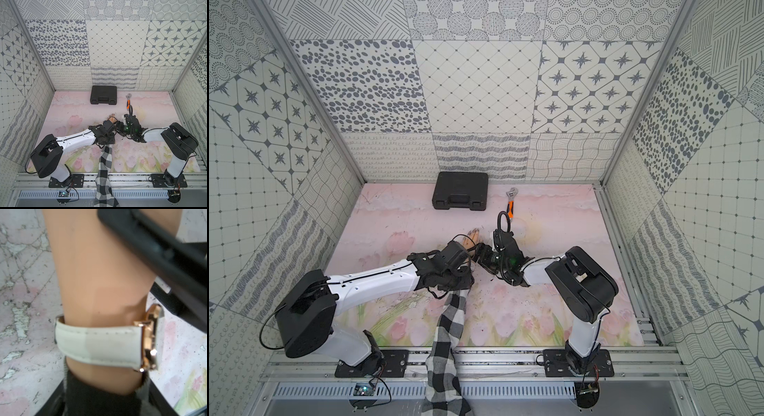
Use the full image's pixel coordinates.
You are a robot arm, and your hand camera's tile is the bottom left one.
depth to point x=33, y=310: 0.120 meters
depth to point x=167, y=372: 0.200 meters
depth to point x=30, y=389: 0.133 meters
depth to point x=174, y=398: 0.219 meters
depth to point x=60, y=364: 0.138 meters
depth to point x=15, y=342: 0.120 meters
